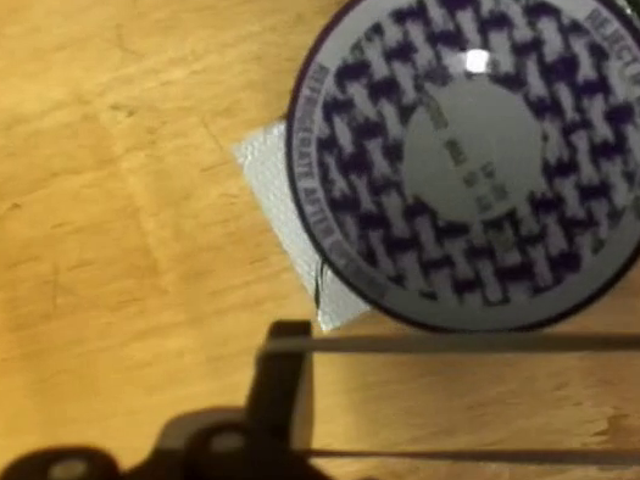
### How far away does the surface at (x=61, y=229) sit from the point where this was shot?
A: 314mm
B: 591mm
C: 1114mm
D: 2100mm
A

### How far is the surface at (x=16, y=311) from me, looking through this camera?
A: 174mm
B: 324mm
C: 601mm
B

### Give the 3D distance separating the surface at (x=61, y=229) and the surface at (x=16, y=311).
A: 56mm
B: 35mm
B

